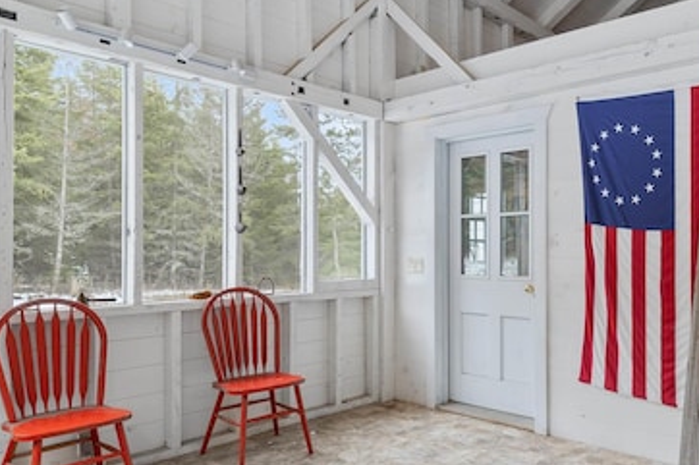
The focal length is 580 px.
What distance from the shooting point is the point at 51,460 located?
343 cm

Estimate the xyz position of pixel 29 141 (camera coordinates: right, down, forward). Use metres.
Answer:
(-1.65, -0.48, 3.40)

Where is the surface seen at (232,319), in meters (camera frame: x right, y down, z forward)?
(-0.72, 0.57, 3.92)

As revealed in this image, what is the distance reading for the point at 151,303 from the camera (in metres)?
3.72

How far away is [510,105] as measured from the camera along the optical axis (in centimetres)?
407

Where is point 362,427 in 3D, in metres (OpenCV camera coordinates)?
(0.11, 1.41, 4.18)

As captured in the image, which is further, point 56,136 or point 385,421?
point 385,421

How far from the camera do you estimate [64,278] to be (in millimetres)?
3507

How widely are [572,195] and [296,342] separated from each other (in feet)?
7.47

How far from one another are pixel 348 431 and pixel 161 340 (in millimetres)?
1390

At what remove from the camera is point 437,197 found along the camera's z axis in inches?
182

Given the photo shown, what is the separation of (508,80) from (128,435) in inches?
131

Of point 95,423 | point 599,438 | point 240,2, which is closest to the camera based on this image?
point 95,423

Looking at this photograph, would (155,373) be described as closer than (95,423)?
No

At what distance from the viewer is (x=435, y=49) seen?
4.56m

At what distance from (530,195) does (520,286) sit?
0.68 metres

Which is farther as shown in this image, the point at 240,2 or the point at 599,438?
the point at 240,2

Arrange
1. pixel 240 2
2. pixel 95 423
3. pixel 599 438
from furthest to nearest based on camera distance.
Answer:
pixel 240 2
pixel 599 438
pixel 95 423

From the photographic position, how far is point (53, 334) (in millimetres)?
3284

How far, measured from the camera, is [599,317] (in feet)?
11.4

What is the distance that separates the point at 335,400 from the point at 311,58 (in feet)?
8.61

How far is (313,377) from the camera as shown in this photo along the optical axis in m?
4.53

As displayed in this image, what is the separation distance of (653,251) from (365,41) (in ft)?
9.51
